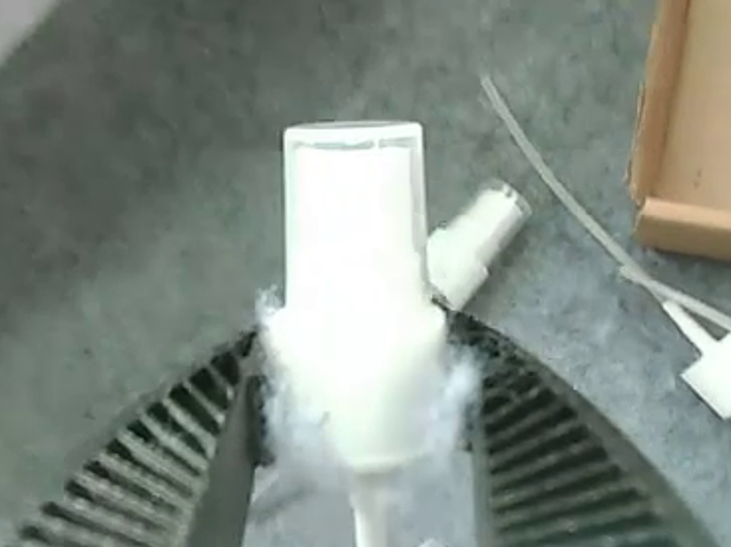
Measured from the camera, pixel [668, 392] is 11 inches away.
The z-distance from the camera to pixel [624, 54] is 12 inches.
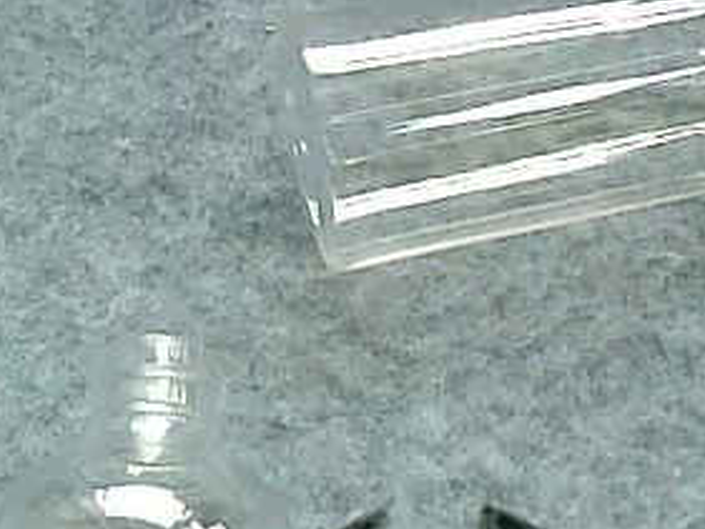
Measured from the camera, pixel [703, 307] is 8 inches away.
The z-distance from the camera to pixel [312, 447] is 7 inches.
